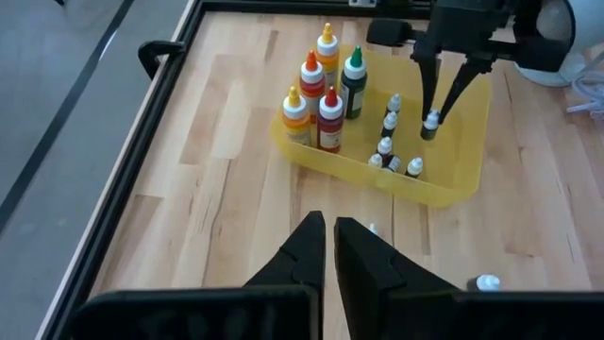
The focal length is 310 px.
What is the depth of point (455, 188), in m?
0.41
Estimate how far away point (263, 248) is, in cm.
38.1
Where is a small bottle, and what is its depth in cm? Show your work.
Pixel: (296, 118)
Edges: (282, 116), (309, 116)
Size in the image = 309 - 282 = 27 px
Physical size ≈ 3.2 cm
Depth = focal length · physical size / size in the image = 310 · 3.2 / 27 = 36.7 cm
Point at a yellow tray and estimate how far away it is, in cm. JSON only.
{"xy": [462, 144], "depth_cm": 43.5}
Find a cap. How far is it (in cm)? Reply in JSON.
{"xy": [416, 164], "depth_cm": 38.1}
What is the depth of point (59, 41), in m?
1.88
